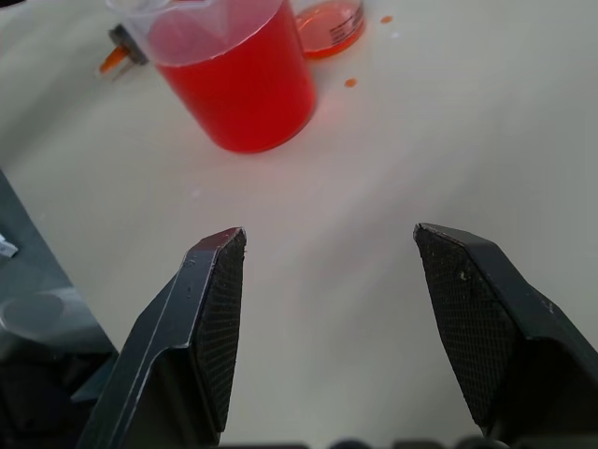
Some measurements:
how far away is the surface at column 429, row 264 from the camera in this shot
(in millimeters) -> 96
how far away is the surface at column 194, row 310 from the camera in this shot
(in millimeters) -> 64
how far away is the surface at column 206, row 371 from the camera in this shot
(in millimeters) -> 63
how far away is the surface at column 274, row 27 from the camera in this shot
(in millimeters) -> 203
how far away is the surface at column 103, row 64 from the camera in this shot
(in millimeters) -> 348
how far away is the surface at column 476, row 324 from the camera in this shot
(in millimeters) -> 70
